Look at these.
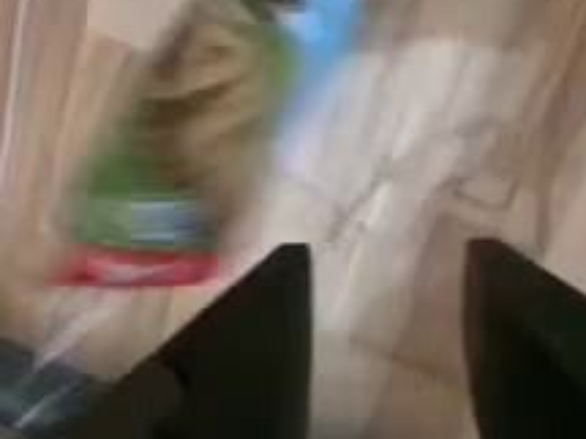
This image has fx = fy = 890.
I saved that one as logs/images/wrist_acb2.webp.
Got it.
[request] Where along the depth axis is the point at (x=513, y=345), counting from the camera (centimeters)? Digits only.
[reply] 8.6
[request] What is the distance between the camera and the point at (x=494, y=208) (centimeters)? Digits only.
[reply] 21.5
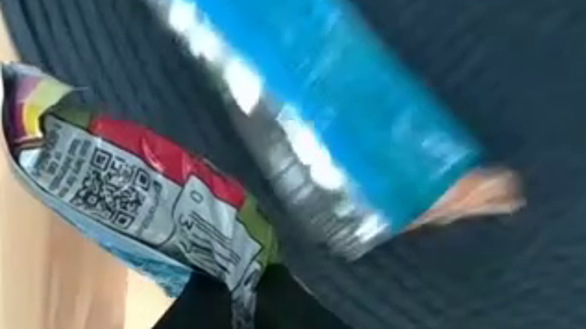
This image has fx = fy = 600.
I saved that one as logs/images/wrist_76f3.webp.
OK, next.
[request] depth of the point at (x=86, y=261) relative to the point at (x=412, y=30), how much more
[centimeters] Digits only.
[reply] 4.2
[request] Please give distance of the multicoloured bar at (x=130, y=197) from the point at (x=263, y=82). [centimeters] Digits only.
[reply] 3.6
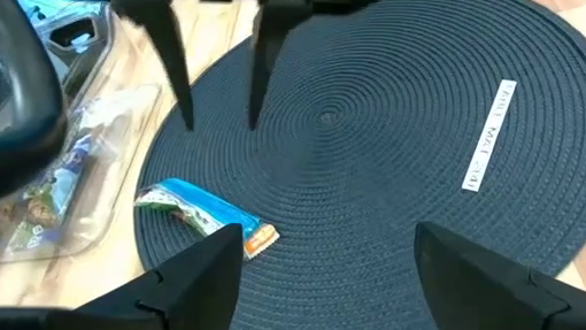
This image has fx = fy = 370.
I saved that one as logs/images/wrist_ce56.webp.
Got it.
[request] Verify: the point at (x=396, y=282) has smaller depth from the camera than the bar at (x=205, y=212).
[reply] Yep
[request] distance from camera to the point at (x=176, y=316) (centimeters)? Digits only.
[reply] 6.2
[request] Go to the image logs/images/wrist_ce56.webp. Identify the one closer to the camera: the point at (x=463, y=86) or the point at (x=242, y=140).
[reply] point at (x=463, y=86)
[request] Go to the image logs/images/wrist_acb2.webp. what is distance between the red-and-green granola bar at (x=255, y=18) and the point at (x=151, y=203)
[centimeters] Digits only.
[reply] 6.3
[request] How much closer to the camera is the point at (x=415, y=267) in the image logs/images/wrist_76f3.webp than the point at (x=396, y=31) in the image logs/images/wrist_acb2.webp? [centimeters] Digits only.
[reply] 5.9
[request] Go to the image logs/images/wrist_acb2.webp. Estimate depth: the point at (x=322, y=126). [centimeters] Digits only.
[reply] 22.0
